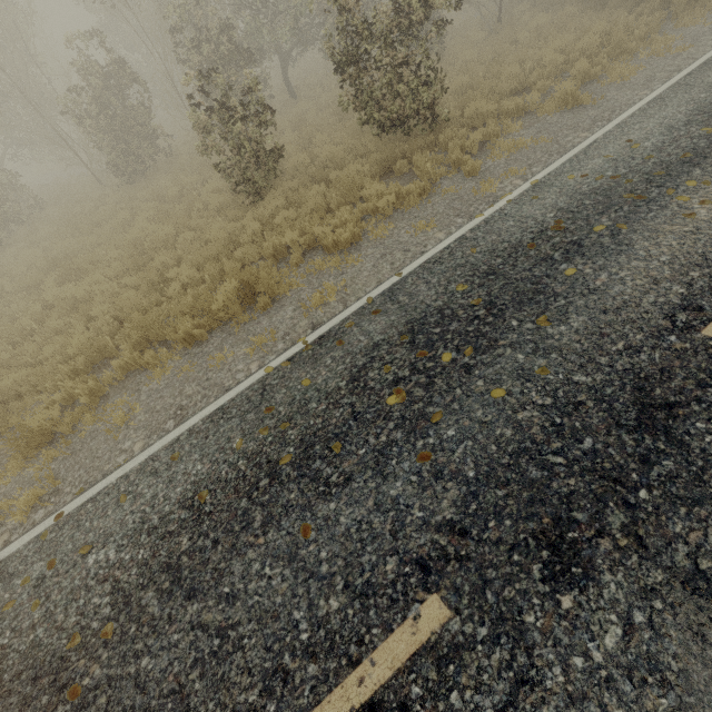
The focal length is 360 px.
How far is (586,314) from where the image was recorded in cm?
401

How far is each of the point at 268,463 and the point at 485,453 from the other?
2.33 metres

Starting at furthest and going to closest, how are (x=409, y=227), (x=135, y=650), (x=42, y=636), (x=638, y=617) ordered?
(x=409, y=227), (x=42, y=636), (x=135, y=650), (x=638, y=617)

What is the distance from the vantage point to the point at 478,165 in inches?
295

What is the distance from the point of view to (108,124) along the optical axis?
14.3 metres

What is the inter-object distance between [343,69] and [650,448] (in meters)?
9.56

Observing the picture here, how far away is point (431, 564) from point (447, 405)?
1.52m

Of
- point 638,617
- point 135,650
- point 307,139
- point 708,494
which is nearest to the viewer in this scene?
point 638,617

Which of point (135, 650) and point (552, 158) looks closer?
point (135, 650)

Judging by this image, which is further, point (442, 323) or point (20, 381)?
point (20, 381)

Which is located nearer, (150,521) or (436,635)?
(436,635)

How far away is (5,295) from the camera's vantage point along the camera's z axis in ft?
36.2

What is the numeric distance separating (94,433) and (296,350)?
11.8ft

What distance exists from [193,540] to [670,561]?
13.3 ft

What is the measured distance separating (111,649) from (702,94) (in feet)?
38.7

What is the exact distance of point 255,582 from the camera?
10.5 feet

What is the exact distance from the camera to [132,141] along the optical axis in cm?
1561

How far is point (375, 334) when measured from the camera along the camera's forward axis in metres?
4.94

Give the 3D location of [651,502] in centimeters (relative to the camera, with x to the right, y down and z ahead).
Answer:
(224, 111, 270)

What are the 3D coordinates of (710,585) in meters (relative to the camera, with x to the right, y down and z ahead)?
(2.31, 1.50, 2.32)

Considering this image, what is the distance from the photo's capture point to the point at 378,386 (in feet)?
14.0

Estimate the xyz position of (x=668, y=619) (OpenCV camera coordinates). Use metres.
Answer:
(1.99, 1.68, 2.28)

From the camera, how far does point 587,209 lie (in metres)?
5.29
